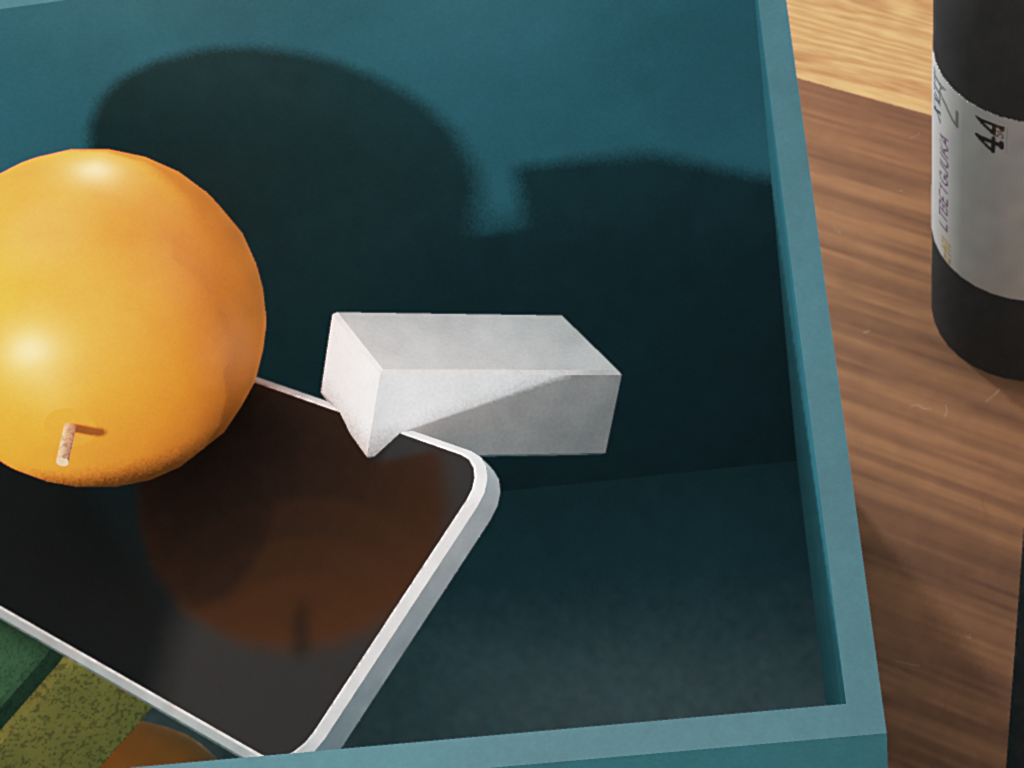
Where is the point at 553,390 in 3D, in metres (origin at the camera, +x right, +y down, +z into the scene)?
(0.009, 0.001, 0.443)

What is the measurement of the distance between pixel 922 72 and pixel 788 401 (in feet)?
3.323

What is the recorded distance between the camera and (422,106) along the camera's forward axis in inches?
19.25

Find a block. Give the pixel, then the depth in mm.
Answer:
(470, 382), 434 mm

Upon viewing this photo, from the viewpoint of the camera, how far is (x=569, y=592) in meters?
0.602

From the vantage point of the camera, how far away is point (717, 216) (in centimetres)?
52.4

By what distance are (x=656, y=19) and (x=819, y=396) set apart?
0.134 meters

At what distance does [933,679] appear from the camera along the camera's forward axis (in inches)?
22.50

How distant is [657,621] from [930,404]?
0.110 meters

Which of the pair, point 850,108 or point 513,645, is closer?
point 513,645

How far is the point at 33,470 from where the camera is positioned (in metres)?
0.440

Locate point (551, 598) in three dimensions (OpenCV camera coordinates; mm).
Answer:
(12, 62, 602)

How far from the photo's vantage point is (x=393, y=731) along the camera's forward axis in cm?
58.5

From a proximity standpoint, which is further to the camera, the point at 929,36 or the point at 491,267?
the point at 929,36

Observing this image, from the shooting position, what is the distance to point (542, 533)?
2.018 ft

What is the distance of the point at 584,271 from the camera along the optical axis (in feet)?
1.774

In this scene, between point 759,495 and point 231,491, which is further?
point 759,495

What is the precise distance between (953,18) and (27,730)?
0.940 feet
